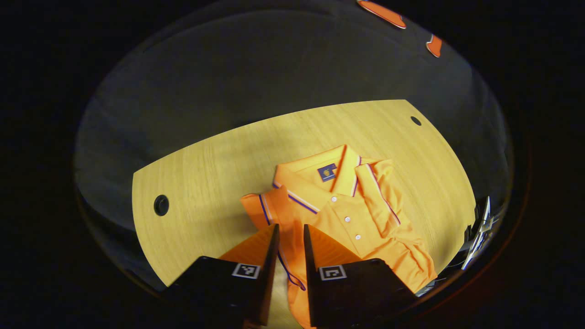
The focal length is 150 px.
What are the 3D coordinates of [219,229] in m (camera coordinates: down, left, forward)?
(0.126, 0.130, 0.219)

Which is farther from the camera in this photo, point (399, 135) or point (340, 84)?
point (399, 135)

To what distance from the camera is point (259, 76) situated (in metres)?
0.227

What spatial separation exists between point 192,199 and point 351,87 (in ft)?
1.672

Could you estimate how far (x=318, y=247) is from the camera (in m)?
0.099

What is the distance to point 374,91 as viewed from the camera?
0.382 m

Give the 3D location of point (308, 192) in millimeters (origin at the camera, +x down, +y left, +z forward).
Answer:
(51, -29, 257)

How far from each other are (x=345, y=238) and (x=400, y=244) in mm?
136

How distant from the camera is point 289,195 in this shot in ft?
0.829

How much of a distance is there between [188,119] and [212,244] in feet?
0.965

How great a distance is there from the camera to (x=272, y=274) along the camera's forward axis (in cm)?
7.3

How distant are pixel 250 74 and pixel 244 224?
1.028 ft

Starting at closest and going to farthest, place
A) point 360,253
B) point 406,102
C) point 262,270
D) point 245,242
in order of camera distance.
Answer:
point 262,270, point 245,242, point 360,253, point 406,102

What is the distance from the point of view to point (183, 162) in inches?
11.25

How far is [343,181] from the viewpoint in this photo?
0.268 metres

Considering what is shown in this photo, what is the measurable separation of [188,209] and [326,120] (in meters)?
0.410

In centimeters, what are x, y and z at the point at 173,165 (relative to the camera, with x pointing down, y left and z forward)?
(-0.7, 29.7, 28.0)

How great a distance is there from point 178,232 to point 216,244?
96mm

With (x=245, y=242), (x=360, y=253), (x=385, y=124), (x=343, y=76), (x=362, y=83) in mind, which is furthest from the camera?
(x=385, y=124)

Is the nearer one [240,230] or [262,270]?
[262,270]

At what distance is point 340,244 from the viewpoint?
100mm

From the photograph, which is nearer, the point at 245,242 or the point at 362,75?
the point at 245,242

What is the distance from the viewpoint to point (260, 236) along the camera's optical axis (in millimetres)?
120
